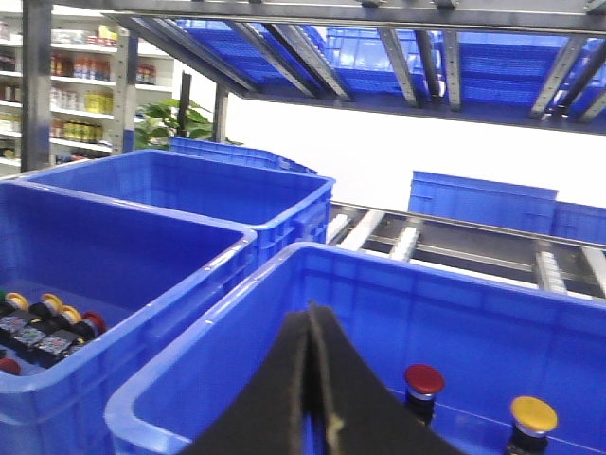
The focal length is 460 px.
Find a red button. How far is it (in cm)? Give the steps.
Location: (423, 378)
Edges: (405, 379), (443, 379)
Size in the image = 443 - 405 = 38 px
Physical size: about 3.6 cm
Distance = focal length * physical size / size in the image = 460 * 3.6 / 38 = 43.6 cm
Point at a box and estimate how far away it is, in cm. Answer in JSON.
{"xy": [220, 193], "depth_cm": 88.7}
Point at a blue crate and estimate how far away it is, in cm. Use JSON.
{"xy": [139, 265], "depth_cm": 60.1}
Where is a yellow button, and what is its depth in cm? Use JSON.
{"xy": [531, 411], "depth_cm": 40.0}
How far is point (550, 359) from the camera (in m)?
0.447
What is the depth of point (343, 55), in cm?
147.6
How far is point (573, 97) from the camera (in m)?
1.305
